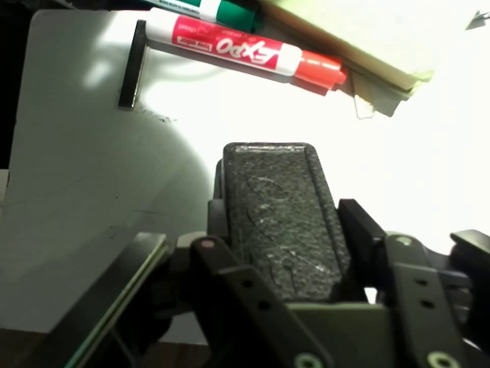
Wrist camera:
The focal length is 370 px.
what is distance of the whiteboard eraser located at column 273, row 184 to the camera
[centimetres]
16.7
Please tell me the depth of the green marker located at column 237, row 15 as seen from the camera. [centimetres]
21.4
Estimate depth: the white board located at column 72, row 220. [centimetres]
22.8
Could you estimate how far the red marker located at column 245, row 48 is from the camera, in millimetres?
216
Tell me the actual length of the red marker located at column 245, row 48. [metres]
0.120
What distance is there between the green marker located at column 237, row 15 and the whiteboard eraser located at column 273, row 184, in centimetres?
10.8
